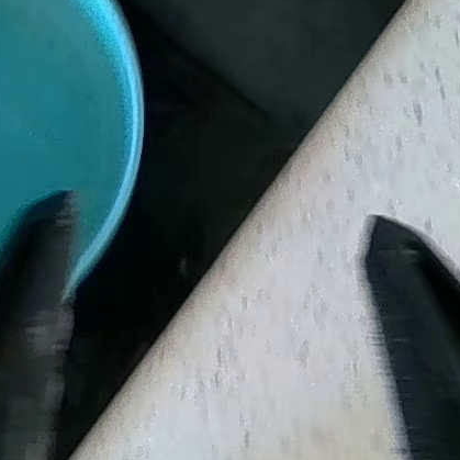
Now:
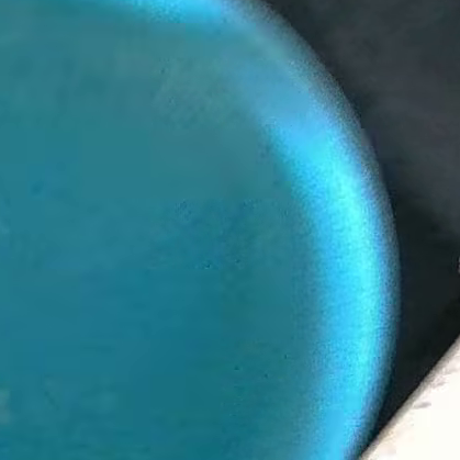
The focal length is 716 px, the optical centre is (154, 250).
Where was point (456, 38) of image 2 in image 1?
out of view
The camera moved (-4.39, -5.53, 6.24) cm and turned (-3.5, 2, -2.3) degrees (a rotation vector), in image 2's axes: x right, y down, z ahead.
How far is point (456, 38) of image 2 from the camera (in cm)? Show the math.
In image 1: out of view, so can't triangulate
Estimated depth: about 16.5 cm
